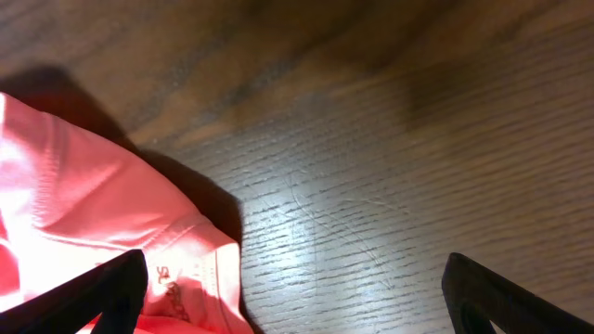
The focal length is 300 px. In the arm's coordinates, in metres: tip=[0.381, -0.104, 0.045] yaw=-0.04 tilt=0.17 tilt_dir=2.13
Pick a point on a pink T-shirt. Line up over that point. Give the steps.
Pink T-shirt: pixel (91, 207)
Going straight down, the gripper lands at: (305, 205)
Error right in the picture ≈ -0.090 m
Error up in the picture ≈ 0.007 m
Picture right, in the arm's axes = (cos(yaw), sin(yaw)) = (cos(-0.04), sin(-0.04)) = (0.999, -0.040)
Picture up, in the arm's axes = (-sin(yaw), cos(yaw)) = (0.040, 0.999)
Move = error right × picture right + error up × picture up = -0.090 × (0.999, -0.040) + 0.007 × (0.040, 0.999) = (-0.090, 0.011) m
Target = tip + move = (0.381, -0.104) + (-0.090, 0.011) = (0.291, -0.093) m
Distance to move = √((-0.090)² + 0.011²) = 0.091 m
Lined up before moving (within 0.02 m)? 0.091 ≥ 0.02, so no
